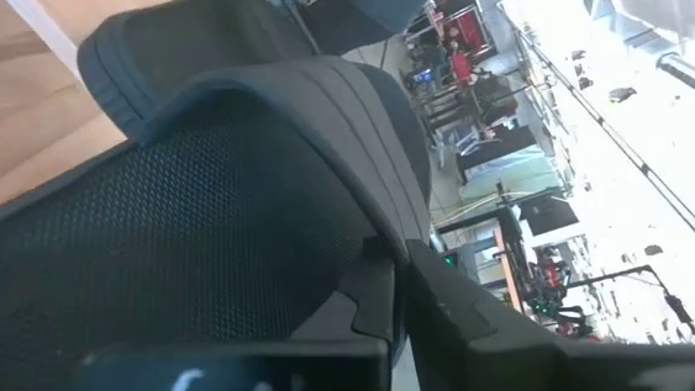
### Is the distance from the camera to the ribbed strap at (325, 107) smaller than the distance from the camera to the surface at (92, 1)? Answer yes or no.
Yes.

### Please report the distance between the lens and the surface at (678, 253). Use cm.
Roughly 334.5 cm.

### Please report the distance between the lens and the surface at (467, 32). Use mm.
About 4816 mm.

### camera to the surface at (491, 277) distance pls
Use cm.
Close to 347.0 cm.

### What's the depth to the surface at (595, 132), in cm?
428.0 cm.

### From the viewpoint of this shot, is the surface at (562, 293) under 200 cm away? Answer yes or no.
No.

